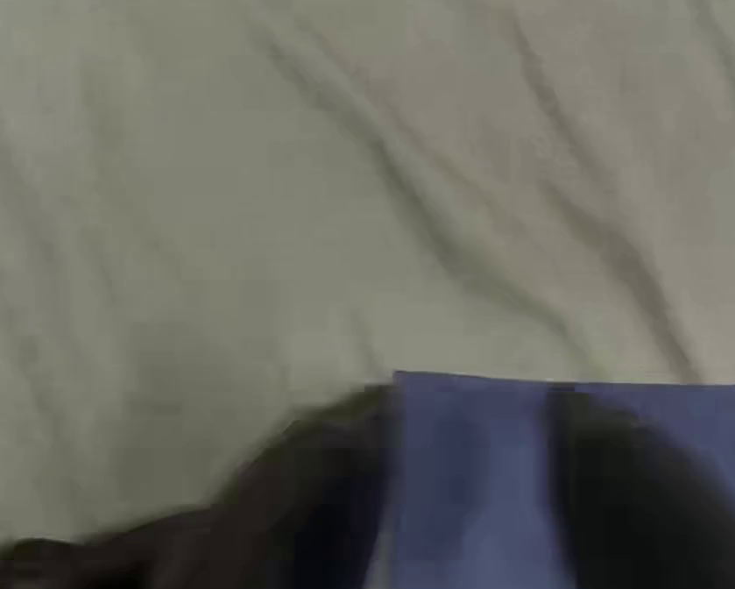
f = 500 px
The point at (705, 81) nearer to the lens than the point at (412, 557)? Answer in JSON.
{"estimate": false}
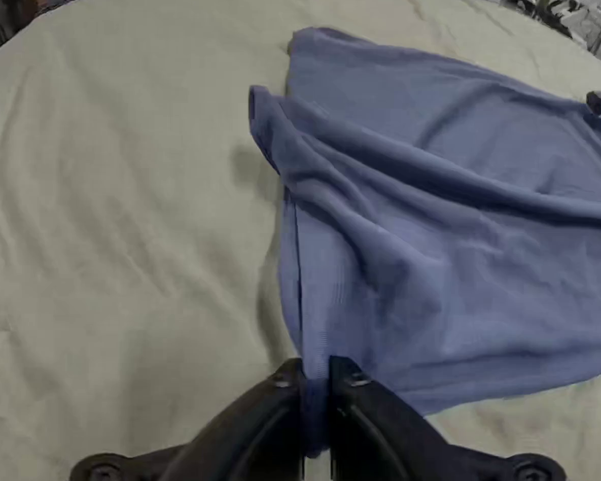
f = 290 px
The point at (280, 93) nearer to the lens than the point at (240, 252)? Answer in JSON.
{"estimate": false}
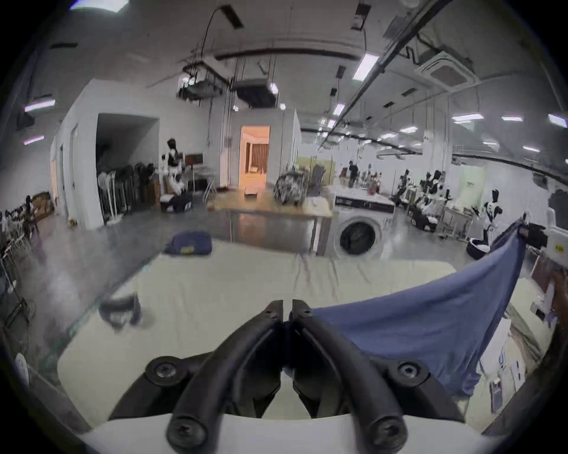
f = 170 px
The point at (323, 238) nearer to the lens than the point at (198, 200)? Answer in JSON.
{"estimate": true}
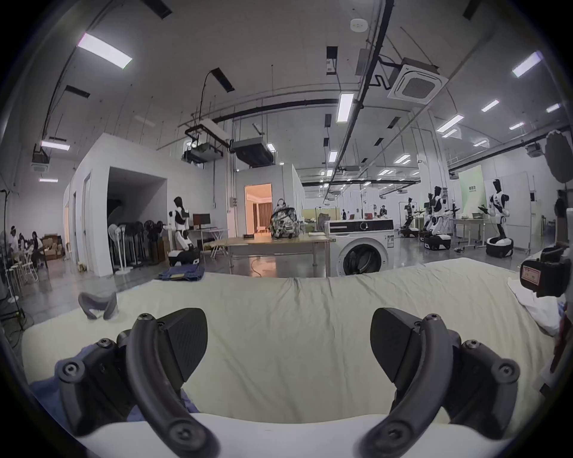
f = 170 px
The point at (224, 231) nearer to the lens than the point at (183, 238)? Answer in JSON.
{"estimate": false}
